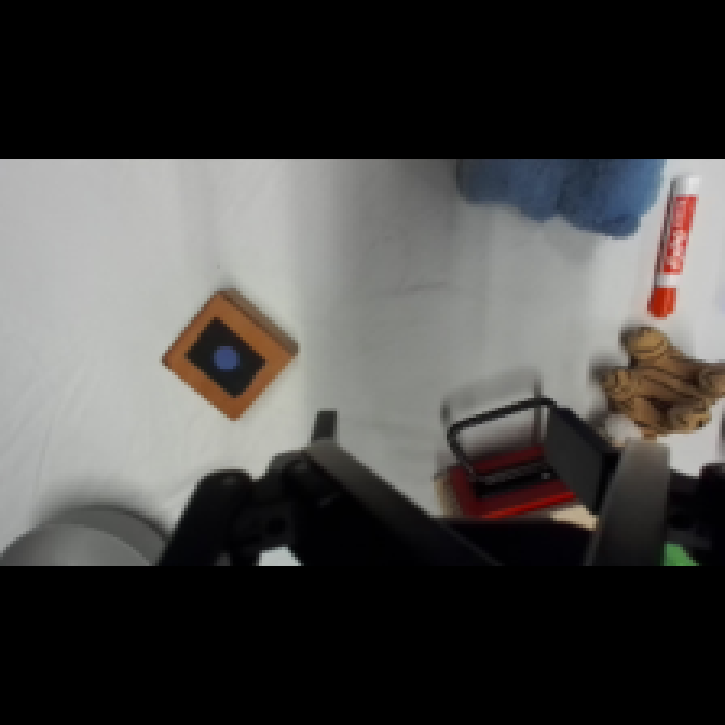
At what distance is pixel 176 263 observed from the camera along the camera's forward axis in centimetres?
38.0

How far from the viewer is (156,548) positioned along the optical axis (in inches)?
16.69

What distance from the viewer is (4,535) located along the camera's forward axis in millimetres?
448

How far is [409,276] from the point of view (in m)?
0.380

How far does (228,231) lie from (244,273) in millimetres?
41

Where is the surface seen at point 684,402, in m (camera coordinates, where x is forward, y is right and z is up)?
(0.335, 0.275, -0.031)

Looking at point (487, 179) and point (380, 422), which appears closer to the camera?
point (487, 179)

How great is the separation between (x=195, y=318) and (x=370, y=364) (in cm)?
17.1

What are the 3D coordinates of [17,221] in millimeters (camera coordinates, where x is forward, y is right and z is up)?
(372, -329, 139)

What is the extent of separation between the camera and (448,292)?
0.383 meters

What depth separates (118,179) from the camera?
0.364 meters

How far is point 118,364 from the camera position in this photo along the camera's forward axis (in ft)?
1.323

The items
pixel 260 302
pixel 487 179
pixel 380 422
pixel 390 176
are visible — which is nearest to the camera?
pixel 487 179

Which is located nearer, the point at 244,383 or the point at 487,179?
the point at 487,179

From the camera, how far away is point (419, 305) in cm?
38.6

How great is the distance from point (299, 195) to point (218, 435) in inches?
10.17

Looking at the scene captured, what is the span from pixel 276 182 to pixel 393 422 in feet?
0.855

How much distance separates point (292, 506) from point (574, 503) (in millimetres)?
297

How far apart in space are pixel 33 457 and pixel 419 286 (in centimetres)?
45.3

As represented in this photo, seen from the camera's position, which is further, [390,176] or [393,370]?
[393,370]

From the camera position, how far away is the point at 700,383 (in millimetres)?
340

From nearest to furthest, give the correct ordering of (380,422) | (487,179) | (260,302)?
(487,179) < (260,302) < (380,422)

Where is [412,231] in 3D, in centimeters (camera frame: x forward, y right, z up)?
(37.1, 4.6, 12.9)
